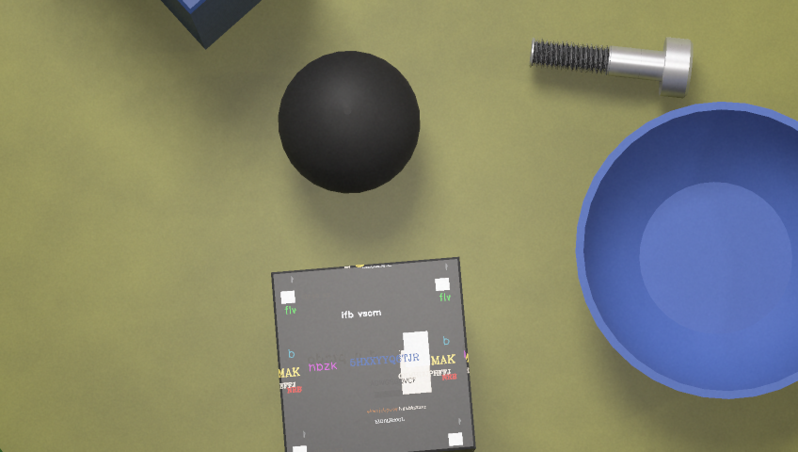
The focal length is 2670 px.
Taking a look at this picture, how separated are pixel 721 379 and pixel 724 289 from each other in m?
0.040

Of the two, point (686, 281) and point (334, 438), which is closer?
point (334, 438)

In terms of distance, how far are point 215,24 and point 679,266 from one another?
20.1 cm

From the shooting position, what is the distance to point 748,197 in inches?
40.61

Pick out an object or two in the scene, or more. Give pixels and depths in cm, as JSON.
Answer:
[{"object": "bolt", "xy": [625, 62], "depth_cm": 102.5}]

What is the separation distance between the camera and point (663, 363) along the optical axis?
39.66 inches

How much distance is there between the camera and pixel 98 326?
40.60 inches

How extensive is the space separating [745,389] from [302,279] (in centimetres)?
18.8

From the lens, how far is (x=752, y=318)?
1026 mm

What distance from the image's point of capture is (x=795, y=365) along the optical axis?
3.283ft

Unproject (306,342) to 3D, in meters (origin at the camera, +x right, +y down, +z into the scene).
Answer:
(-0.031, 0.039, 0.904)

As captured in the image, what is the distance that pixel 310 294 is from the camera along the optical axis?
2.972ft

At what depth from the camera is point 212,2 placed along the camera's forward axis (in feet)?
3.220

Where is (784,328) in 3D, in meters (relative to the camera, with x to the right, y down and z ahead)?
(0.147, 0.039, 1.020)

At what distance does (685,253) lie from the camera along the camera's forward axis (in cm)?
102.9

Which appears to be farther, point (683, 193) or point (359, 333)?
point (683, 193)

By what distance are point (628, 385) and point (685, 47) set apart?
13.1 centimetres
